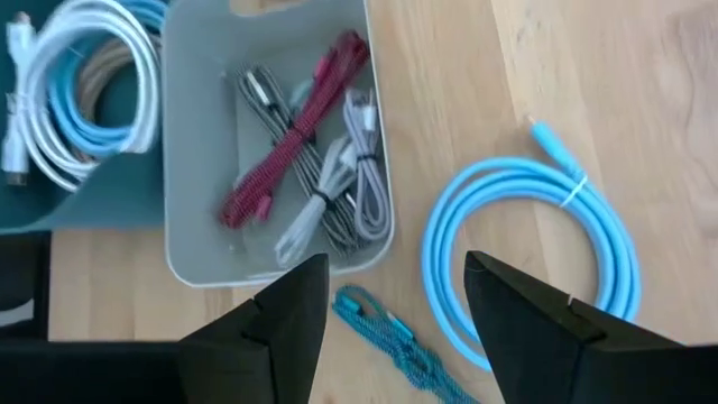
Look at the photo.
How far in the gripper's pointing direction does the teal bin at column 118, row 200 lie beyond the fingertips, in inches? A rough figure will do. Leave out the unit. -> 5
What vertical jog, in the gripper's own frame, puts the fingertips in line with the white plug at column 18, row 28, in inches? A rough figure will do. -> 3 up
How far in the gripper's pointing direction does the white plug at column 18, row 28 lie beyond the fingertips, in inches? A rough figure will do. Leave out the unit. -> 9
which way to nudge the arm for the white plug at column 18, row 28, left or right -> left
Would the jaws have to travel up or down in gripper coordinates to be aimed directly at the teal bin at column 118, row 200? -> down
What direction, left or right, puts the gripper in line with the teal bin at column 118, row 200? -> left
